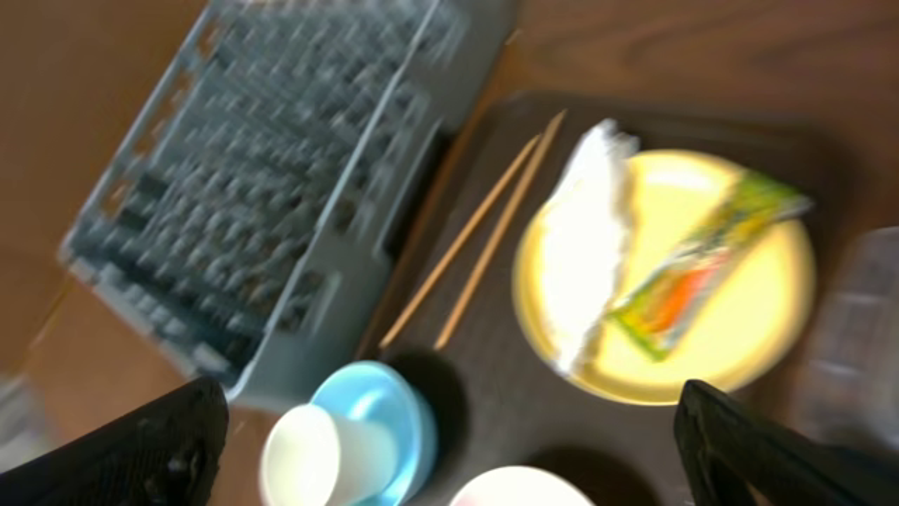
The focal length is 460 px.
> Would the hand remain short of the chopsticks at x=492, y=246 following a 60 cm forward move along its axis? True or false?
false
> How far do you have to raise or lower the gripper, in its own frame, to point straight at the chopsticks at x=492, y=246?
down 9.4 cm
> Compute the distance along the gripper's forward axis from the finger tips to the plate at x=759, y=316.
about 17.3 cm
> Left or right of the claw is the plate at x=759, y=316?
right
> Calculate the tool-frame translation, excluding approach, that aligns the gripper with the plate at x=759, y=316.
right 19.8 cm, then down 8.6 cm
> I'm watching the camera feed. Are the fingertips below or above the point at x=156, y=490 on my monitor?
above
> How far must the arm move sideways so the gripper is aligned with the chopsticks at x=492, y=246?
right 4.0 cm
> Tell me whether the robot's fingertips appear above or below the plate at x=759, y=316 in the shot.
below
